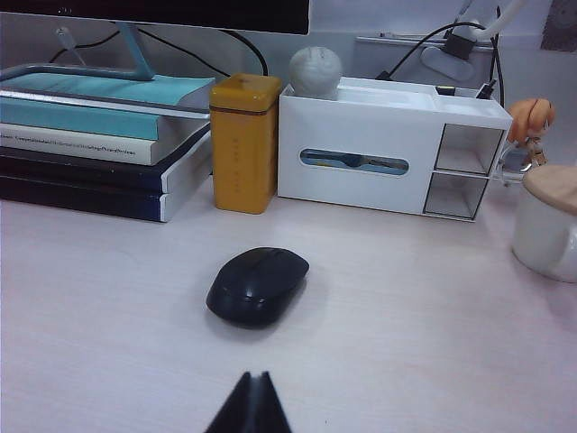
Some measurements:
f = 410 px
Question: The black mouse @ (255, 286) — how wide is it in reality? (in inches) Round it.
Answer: 2 inches.

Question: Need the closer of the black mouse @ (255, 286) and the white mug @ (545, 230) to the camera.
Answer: The black mouse.

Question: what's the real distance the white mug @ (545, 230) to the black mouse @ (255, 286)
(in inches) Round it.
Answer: 10 inches.

